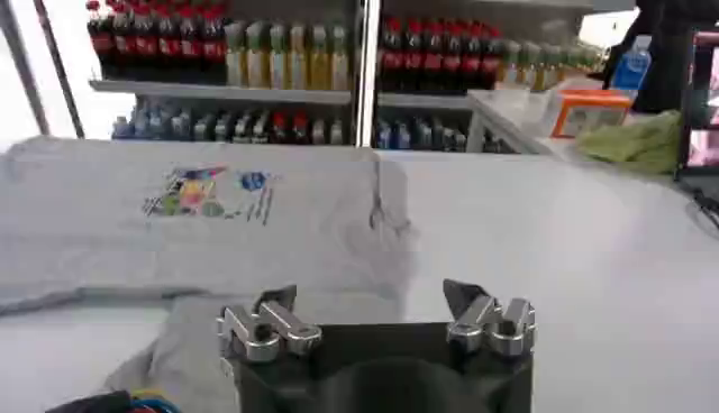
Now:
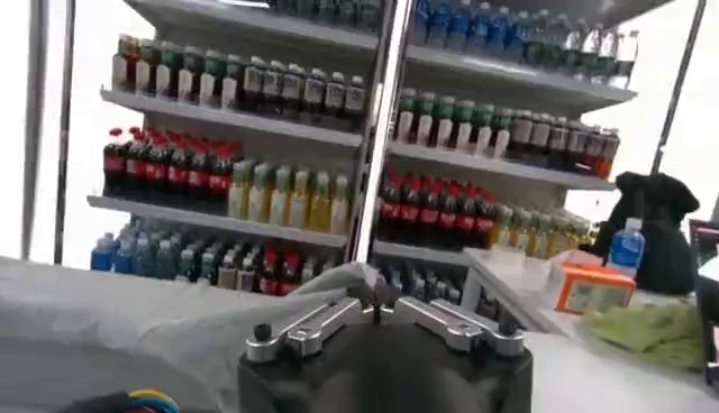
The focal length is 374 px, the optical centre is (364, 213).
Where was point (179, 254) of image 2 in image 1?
[192, 129]
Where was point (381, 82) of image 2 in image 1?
out of view
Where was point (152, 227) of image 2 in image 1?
[159, 106]
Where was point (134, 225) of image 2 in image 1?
[142, 105]
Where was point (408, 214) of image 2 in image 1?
[411, 62]
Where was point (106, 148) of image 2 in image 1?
[89, 26]
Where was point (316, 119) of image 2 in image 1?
out of view
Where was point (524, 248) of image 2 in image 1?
[531, 85]
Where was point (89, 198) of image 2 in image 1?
[91, 82]
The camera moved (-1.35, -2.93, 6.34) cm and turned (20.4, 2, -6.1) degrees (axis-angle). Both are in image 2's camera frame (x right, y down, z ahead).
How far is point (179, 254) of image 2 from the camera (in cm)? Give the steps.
Match in image 1: (192, 129)
Lens distortion: small
With the camera's turn undone = (192, 129) rotated by (-20.4, -2, 6.1) degrees = (183, 245)
Parallax in y = 245 - 254 = -9 px, too small to triangulate
Estimated depth ≈ 136.9 cm
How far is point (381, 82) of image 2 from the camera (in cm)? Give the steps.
Match in image 1: out of view, so can't triangulate
Estimated depth ≈ 114.3 cm
